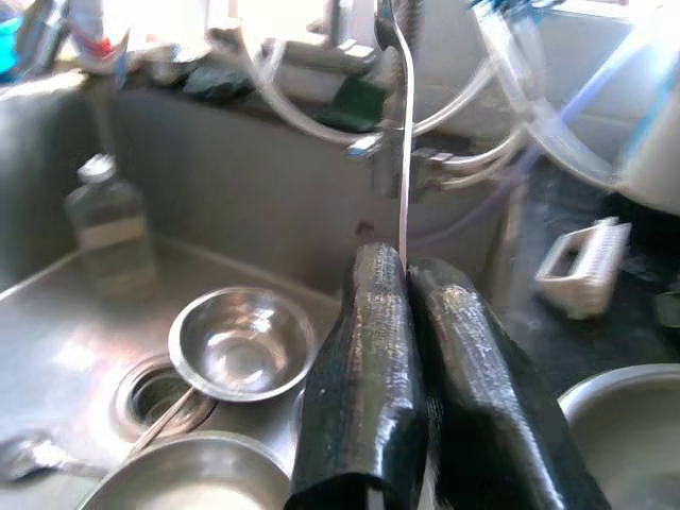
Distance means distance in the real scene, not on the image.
straight-line distance the point at (628, 480) to the point at (250, 19) = 456 mm
the point at (599, 23) z-depth = 342 mm
est. distance the point at (461, 115) to the point at (599, 23) = 126 mm
which farther the point at (250, 19) vs the point at (628, 480) = The point at (250, 19)
depth at the point at (82, 204) = 468 mm
the point at (243, 28) distance to camera = 418 mm
direct distance the point at (82, 204)–the point at (321, 22) = 326 mm
measured depth of the point at (321, 22) = 425 mm
